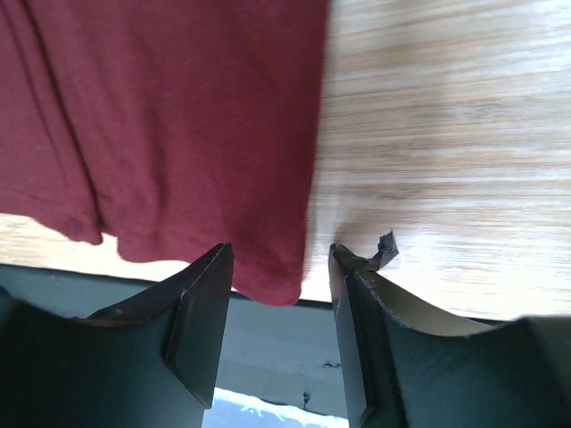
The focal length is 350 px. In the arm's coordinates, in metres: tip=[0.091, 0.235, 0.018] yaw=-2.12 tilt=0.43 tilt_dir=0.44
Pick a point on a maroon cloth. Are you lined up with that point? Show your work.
Maroon cloth: at (159, 119)
Spot straight below the gripper: (283, 249)
Gap right in the image: about -0.052 m
Gap up in the image: about 0.052 m
Image right, in the arm's axes = (cos(yaw), sin(yaw)) = (cos(-2.12), sin(-2.12)) = (-0.522, -0.853)
Image up, in the arm's axes = (-sin(yaw), cos(yaw)) = (0.853, -0.522)
Move = gap right * image right + gap up * image up = -0.052 * (-0.522, -0.853) + 0.052 * (0.853, -0.522) = (0.072, 0.017) m
Target = tip + move = (0.091, 0.235) + (0.072, 0.017) = (0.163, 0.252) m
Length of the move = sqrt(0.072^2 + 0.017^2) = 0.074 m
Lined up (within 0.02 m)? 0.074 >= 0.02, so no
